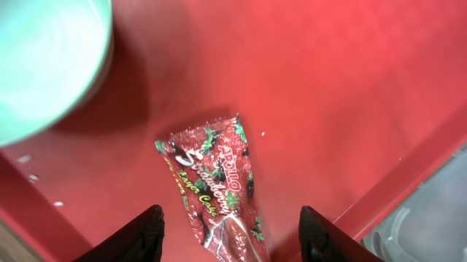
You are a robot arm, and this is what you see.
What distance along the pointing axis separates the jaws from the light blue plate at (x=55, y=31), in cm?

The light blue plate at (x=55, y=31) is 7.6 centimetres ahead.

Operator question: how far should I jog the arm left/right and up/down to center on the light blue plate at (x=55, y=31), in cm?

You'd go 10.3 centimetres left and 6.7 centimetres up.

